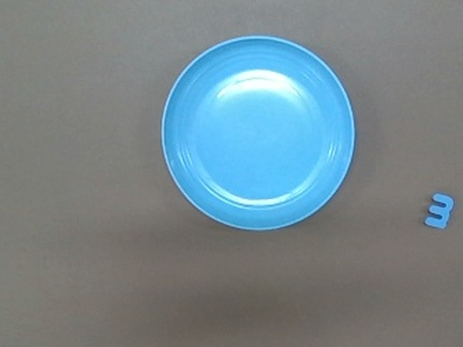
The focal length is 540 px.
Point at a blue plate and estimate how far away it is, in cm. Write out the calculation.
Location: (259, 129)
Edges: (162, 132), (354, 132)
Apparent size = 354 - 162 = 192 px
Real size ≈ 19.7 cm
Distance from the camera = focal length × real size / apparent size = 540 × 19.7 / 192 = 55.4 cm
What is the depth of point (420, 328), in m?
0.631
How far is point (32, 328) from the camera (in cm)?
62.2
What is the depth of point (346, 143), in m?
0.557
